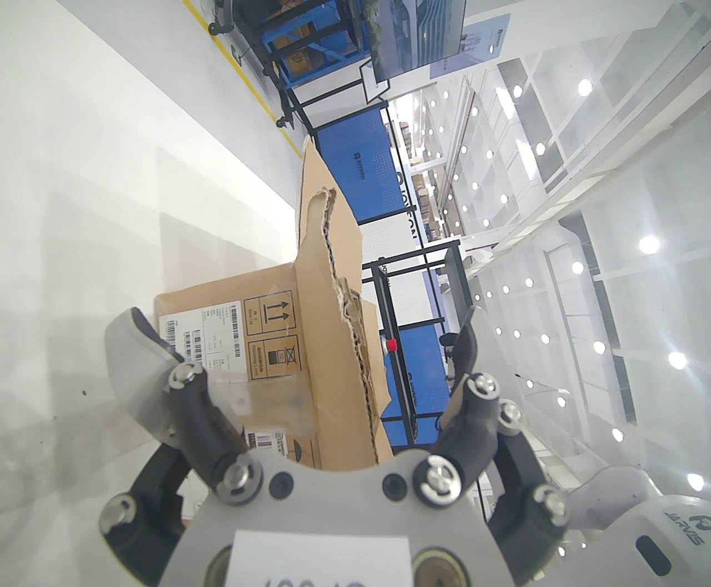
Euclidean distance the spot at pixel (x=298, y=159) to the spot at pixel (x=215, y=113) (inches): 63.4
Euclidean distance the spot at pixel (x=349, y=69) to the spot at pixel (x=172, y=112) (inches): 140.7
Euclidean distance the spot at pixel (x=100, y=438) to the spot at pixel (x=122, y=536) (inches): 7.4
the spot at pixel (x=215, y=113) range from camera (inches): 62.4
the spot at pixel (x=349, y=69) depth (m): 2.958
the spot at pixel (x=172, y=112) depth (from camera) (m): 0.335
